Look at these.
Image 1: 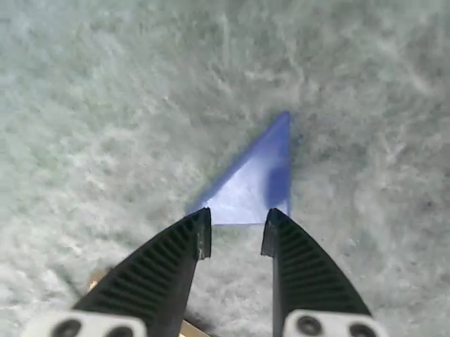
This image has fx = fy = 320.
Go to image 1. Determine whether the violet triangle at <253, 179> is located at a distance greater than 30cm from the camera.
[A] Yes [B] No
[B] No
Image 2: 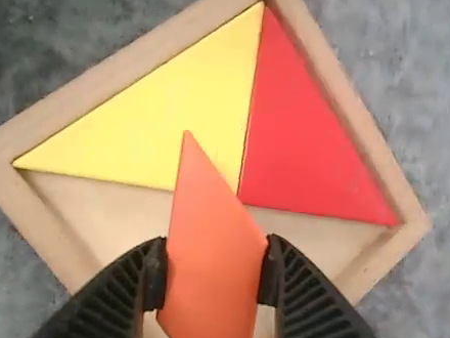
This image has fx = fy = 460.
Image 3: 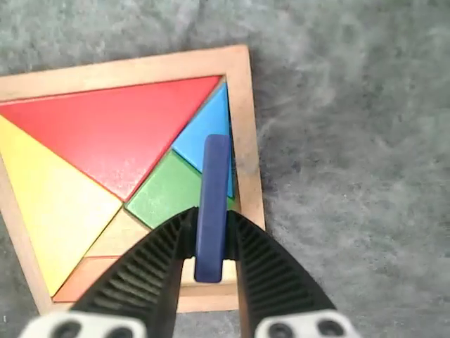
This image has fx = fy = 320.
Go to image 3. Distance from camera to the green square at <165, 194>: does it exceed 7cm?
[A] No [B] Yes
[B] Yes
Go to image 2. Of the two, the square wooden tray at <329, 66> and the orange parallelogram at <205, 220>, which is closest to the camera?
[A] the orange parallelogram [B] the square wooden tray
[A] the orange parallelogram
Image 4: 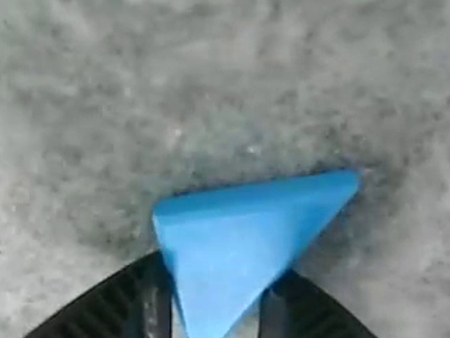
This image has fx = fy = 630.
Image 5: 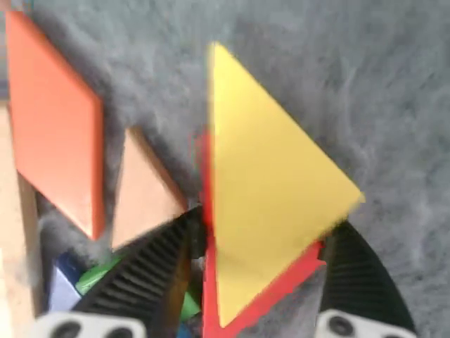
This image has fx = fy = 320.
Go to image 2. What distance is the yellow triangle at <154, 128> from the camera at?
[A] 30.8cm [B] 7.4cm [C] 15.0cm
[C] 15.0cm
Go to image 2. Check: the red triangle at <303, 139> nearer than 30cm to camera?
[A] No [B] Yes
[B] Yes
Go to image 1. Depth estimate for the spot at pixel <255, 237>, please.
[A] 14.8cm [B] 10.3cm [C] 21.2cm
[A] 14.8cm
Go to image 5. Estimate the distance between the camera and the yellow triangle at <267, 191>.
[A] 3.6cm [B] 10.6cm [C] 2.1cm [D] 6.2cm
[B] 10.6cm
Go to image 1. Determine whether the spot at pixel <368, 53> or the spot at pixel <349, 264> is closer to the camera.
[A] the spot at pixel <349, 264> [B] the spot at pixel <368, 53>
[B] the spot at pixel <368, 53>
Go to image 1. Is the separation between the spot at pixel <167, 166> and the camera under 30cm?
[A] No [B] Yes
[B] Yes
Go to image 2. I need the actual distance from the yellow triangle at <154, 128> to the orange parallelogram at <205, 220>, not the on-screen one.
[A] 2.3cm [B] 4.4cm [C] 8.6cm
[B] 4.4cm
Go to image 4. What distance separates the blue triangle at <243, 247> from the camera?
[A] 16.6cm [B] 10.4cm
[B] 10.4cm
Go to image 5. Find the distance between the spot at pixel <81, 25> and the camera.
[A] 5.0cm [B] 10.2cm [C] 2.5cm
[B] 10.2cm
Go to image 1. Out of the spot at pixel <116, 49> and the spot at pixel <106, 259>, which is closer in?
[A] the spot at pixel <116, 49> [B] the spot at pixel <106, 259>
[A] the spot at pixel <116, 49>
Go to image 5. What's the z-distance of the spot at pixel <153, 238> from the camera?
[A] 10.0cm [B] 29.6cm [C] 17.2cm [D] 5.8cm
[A] 10.0cm
